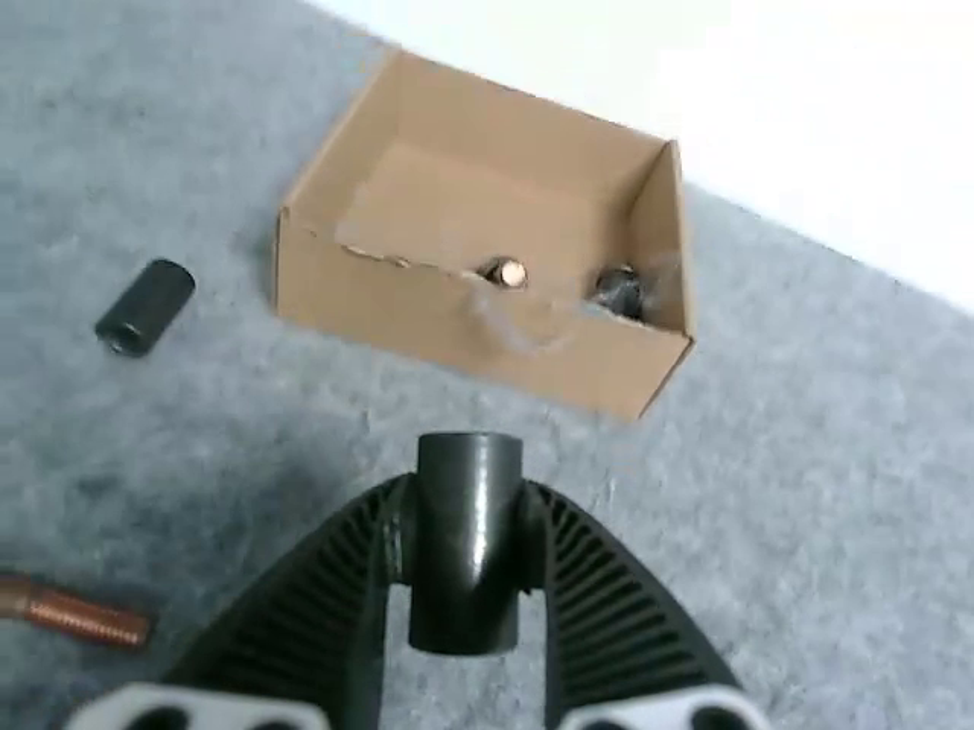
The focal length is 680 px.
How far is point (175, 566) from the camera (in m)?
0.19
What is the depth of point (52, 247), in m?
0.26
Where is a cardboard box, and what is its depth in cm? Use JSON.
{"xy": [458, 327], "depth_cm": 25.0}
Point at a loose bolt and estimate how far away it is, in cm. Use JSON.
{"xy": [67, 613], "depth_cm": 17.2}
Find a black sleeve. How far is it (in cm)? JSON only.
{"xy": [464, 563], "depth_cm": 11.6}
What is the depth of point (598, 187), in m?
0.37
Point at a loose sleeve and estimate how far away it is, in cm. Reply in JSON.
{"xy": [143, 309], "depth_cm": 23.0}
